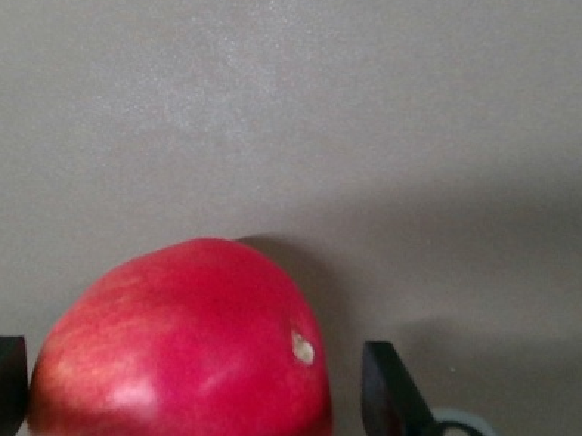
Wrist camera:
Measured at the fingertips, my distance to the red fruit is 5 centimetres.
